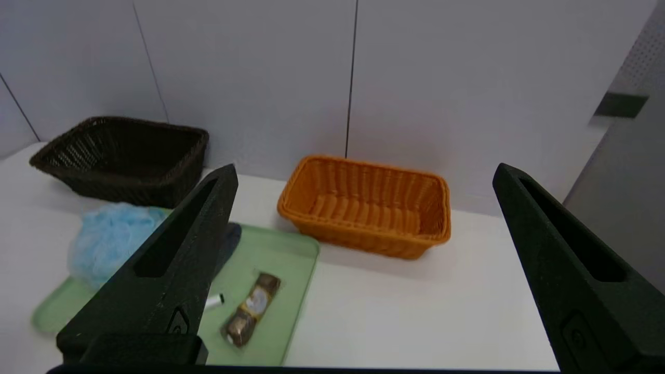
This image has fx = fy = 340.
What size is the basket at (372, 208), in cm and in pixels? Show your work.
Actual size ≈ 29.5 cm
Edge pixels: (282, 193), (450, 221)
Apparent size = √((450 − 282)² + (221 − 193)²) = 170 px
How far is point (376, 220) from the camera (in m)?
0.679
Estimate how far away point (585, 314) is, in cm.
7.1
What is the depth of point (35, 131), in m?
0.852
